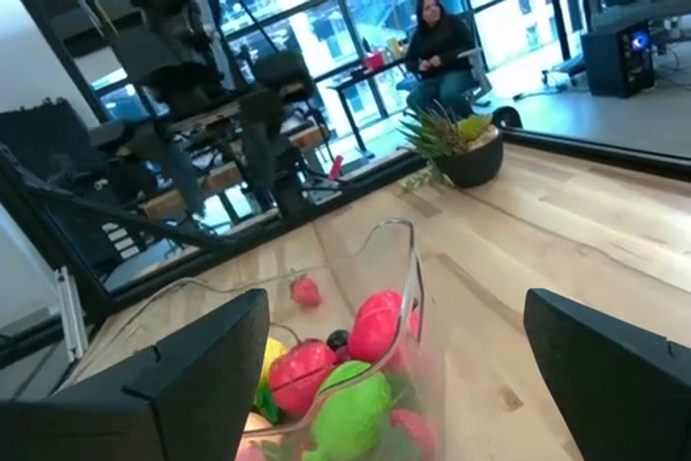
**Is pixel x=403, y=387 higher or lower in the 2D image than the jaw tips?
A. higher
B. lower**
B

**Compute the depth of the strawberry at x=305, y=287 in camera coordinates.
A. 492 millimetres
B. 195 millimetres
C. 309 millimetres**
A

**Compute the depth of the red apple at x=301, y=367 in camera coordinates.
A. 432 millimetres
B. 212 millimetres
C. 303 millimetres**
C

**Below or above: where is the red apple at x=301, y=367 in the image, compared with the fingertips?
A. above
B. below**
B

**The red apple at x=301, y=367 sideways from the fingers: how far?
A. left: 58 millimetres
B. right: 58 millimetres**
A

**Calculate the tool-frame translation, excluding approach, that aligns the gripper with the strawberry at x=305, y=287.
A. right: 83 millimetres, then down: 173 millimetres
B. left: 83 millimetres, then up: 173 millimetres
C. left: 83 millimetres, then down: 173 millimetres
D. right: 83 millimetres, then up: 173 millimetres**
C

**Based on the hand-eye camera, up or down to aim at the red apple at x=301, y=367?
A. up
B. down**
B

